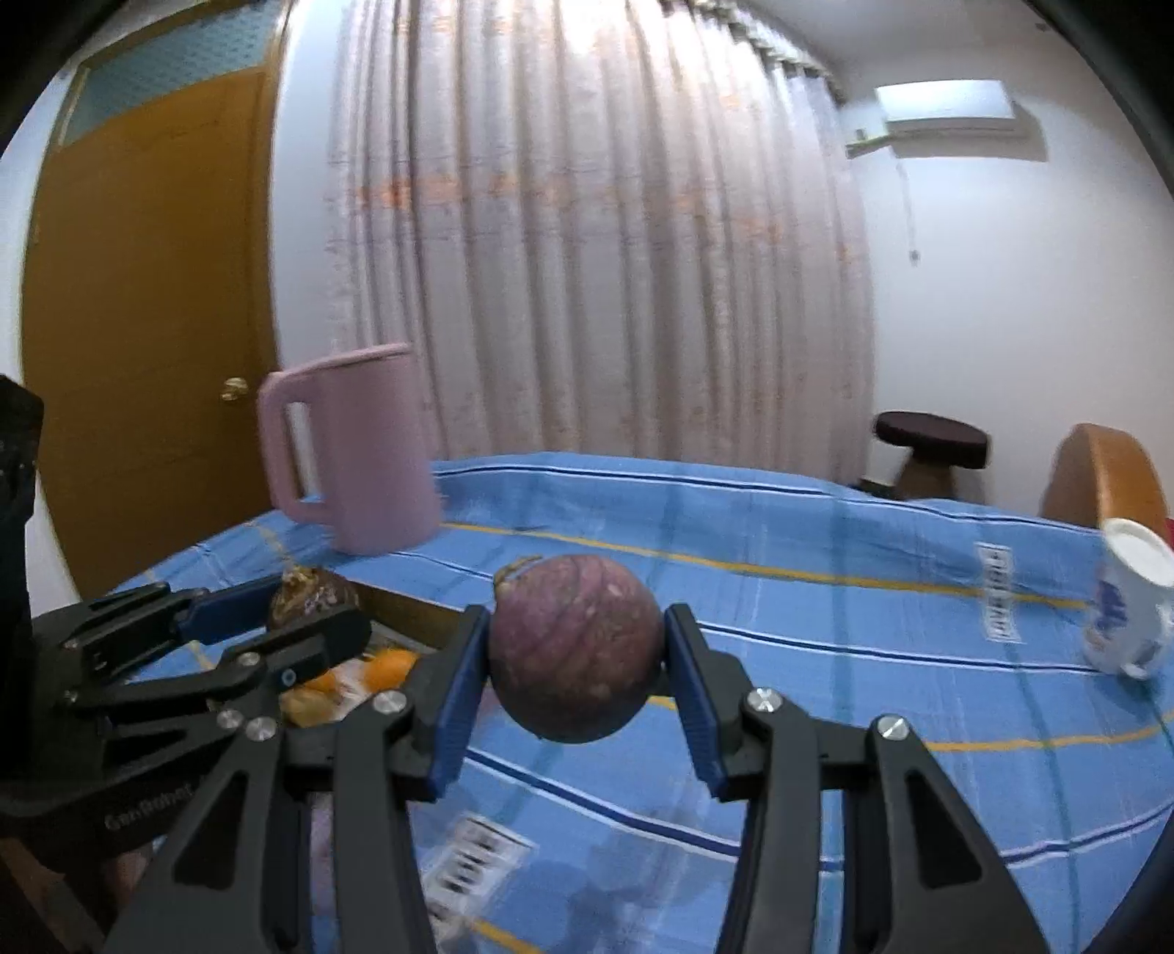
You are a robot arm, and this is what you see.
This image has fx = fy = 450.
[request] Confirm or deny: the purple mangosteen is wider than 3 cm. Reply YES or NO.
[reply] YES
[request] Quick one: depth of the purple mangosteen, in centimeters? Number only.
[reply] 9.5
